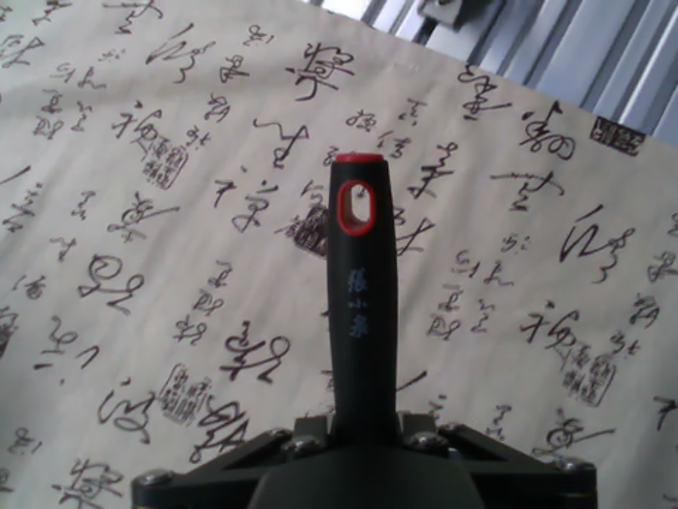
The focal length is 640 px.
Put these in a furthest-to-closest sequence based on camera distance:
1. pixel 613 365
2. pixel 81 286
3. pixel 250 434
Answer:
pixel 81 286, pixel 250 434, pixel 613 365

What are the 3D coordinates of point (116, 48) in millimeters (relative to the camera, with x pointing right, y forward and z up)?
(-156, 459, 144)

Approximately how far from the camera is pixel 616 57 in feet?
1.35

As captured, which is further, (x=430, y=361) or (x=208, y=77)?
(x=208, y=77)

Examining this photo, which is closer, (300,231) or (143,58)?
(300,231)

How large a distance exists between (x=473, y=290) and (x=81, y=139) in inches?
11.33

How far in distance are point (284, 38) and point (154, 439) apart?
27.6cm

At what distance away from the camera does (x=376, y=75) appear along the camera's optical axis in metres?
0.43

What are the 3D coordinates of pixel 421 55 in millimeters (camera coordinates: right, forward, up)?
(56, 428, 134)

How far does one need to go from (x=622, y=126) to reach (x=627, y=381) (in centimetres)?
15.9

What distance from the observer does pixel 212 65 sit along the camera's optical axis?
0.44m

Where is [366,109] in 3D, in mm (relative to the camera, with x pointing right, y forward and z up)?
(19, 428, 98)

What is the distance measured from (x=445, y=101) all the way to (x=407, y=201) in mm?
73

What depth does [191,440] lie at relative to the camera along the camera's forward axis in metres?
0.40

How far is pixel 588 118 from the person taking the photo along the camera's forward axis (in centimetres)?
40.3

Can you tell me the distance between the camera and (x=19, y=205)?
0.45 meters

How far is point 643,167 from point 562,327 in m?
0.11

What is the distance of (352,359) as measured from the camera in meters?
0.15

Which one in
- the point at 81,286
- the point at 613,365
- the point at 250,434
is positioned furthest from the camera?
the point at 81,286

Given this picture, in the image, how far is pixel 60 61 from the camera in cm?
46.1

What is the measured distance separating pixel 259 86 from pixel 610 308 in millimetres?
272

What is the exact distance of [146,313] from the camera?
42.4cm
